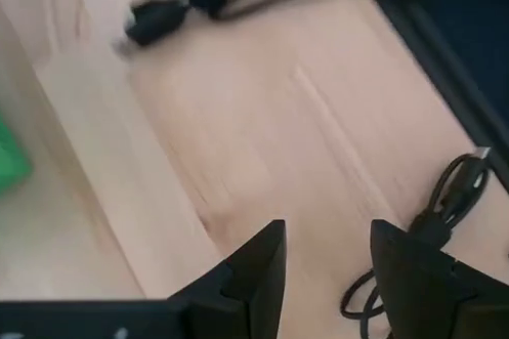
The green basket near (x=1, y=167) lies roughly 17 centimeters from the fingertips.
